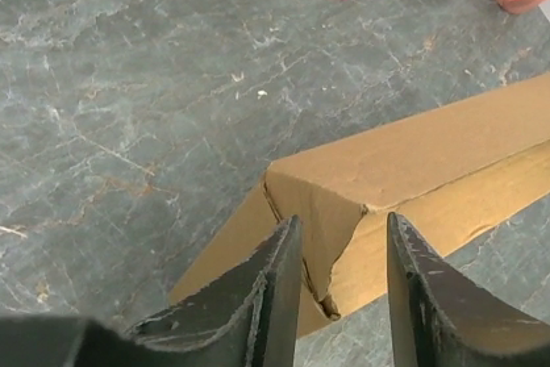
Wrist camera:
In the gripper's forward direction, the gap from the tips to the box at pixel 457,167 measures 5.0cm.
With respect to the fingers, the box at pixel 457,167 is located on the right.
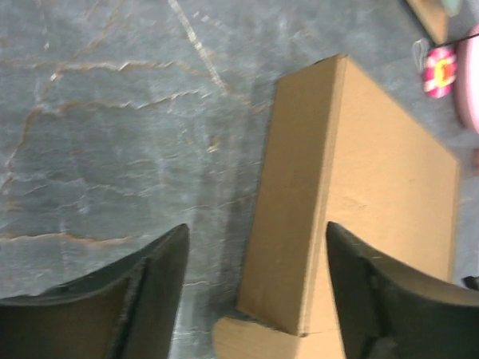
In the gripper's forward direction, the gap from the tips to the box at pixel 350,161 measures 7.1cm.
With respect to the fingers, the box at pixel 350,161 is located on the right.
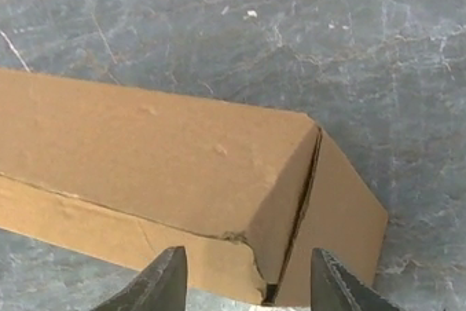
In the gripper's forward direction, the gap from the tips to the box at pixel 117,175 measures 3.9cm.
With respect to the fingers, the box at pixel 117,175 is located on the left.
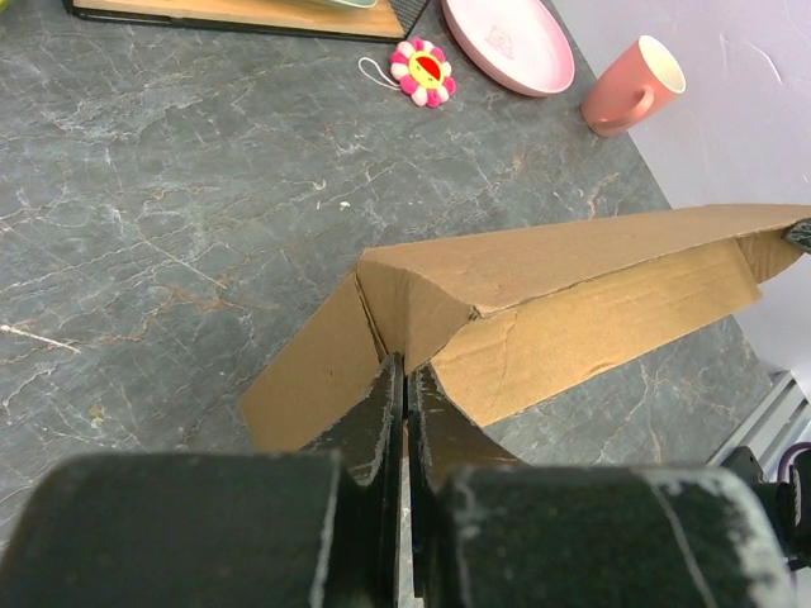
In the gripper's forward direction, the gap from the tips to the paper box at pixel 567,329 measures 5.4cm.
With respect to the fingers, the paper box is located on the right.
